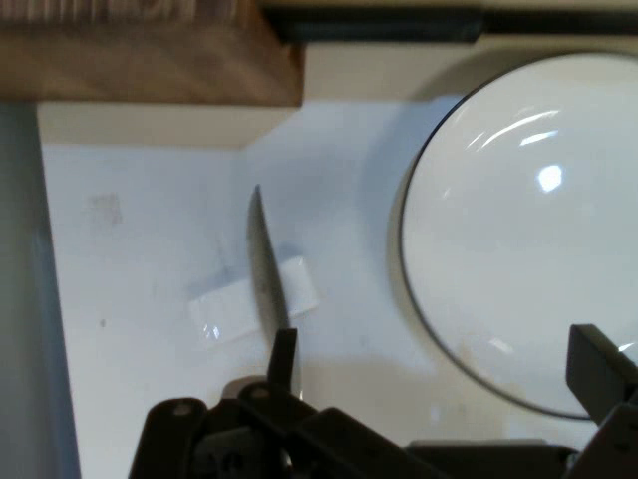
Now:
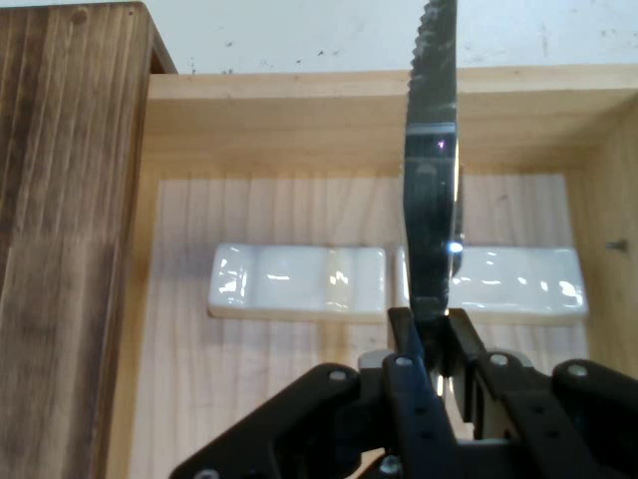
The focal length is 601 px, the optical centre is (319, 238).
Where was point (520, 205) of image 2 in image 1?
out of view
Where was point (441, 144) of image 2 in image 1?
moved
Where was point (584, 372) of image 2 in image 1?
on the gripper
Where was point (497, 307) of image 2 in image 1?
out of view
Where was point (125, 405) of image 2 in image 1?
out of view
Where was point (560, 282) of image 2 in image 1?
out of view
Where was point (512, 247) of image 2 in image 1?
out of view
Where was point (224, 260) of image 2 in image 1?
out of view
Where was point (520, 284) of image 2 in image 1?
out of view
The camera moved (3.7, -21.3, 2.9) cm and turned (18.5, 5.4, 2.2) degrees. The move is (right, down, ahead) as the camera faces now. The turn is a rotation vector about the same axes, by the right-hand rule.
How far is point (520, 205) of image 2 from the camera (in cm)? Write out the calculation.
Same point in image 1: out of view, so can't triangulate
Depth ≈ 39.6 cm
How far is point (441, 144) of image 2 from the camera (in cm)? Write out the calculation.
Same point in image 1: it moved, so can't triangulate
Depth ≈ 14.8 cm
